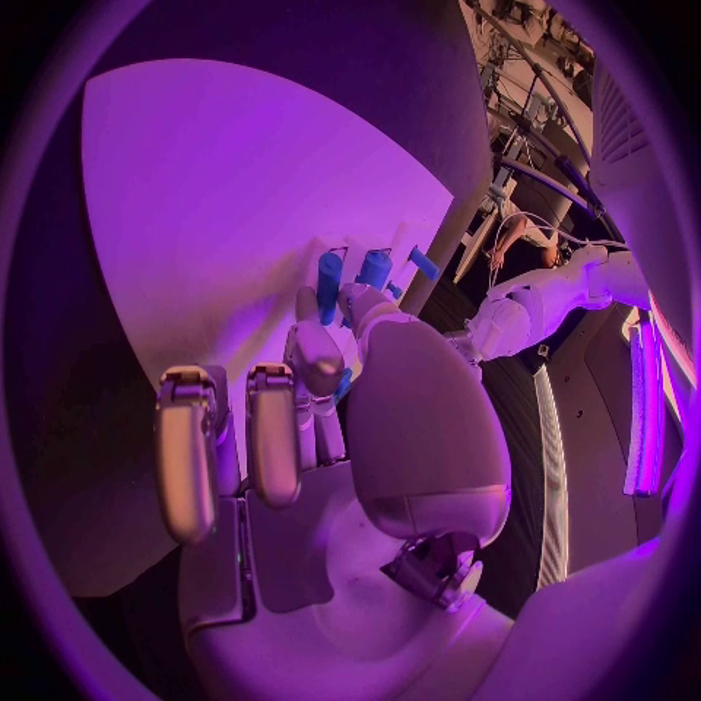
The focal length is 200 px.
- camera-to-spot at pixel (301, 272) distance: 5.1 inches.
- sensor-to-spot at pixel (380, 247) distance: 6.0 inches.
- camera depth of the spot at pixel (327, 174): 3.8 inches.
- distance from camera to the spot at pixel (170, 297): 2.6 inches.
